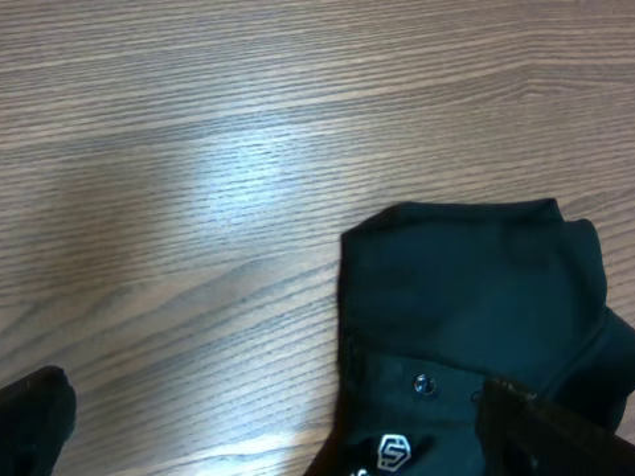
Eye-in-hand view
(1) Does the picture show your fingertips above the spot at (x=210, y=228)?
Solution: No.
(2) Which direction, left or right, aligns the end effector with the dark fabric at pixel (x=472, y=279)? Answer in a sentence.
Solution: For alignment with the dark fabric at pixel (x=472, y=279), the direction of travel is right.
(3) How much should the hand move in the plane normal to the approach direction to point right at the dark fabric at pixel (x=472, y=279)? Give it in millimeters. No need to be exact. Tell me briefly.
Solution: Shift 133 mm to the right and 80 mm down.
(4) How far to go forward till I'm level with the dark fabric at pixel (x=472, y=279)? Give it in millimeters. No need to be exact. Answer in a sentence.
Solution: Projected onto the approach axis, the distance from the fingertips to the dark fabric at pixel (x=472, y=279) comes to 177 mm.
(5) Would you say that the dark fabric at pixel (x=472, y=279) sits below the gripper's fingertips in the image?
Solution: No.
